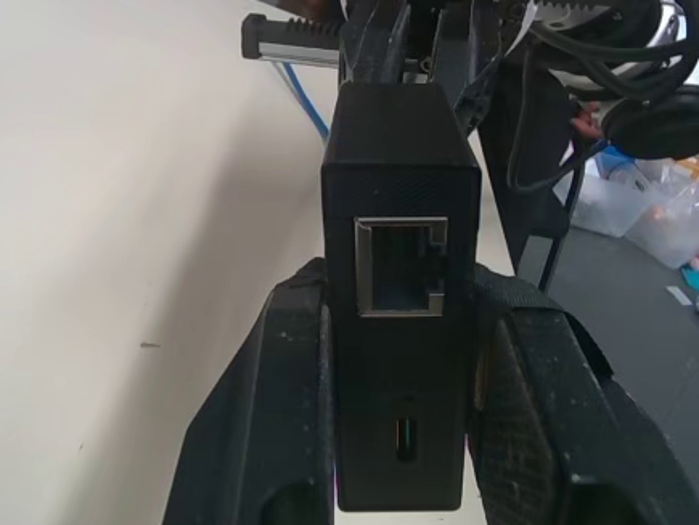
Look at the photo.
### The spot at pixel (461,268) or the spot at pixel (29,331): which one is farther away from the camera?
spot at pixel (29,331)

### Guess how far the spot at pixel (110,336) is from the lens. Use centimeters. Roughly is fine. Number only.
21

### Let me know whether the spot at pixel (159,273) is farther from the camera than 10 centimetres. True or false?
true

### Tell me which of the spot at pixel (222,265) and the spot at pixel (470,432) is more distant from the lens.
spot at pixel (222,265)

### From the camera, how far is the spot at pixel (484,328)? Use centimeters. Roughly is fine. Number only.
8

